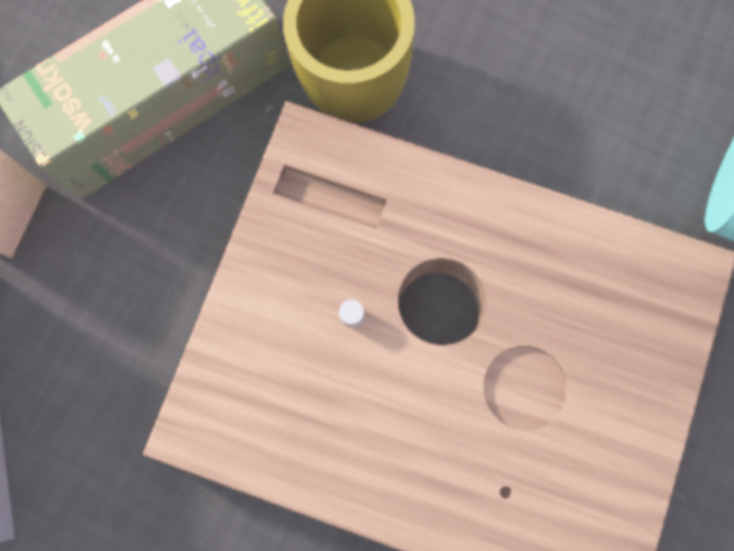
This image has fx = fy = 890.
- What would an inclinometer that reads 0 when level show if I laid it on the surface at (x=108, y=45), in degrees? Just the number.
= 0
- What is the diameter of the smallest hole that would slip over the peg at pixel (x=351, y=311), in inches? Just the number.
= 0.3
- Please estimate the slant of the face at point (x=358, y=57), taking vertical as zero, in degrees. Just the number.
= 90
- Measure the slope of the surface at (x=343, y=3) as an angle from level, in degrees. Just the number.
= 88
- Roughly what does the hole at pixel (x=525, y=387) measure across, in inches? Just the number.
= 1.2
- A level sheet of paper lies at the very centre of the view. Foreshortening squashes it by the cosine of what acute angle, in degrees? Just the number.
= 11
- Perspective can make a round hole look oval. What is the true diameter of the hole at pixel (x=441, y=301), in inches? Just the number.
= 1.3
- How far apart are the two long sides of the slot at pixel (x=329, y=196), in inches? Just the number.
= 0.5
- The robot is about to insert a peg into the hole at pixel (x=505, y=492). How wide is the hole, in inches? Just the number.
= 0.2
